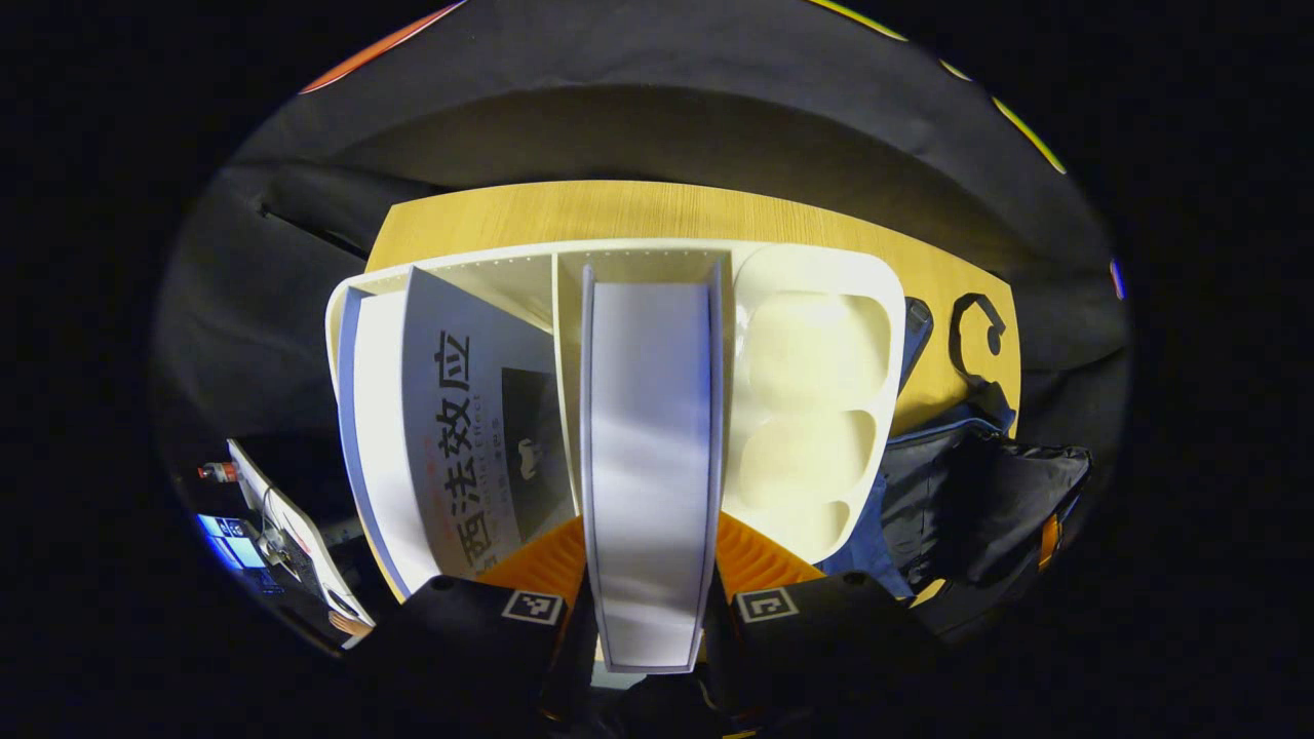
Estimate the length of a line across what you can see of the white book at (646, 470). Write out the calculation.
Real span ≈ 4.1 cm
Endpoints: (581, 470), (720, 470)
Span in the image = 720 − 581 = 139 px
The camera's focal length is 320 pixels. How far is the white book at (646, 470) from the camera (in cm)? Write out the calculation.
Depth = focal length × real span / span in the image = 320 × 4.1 / 139 = 9.4 cm
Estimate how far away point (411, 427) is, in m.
0.07
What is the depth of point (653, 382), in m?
0.09
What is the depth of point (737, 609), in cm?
5.9
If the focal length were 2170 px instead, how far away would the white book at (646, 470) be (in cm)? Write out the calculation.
Depth = focal length × real span / span in the image = 2170 × 4.1 / 139 = 64.0 cm
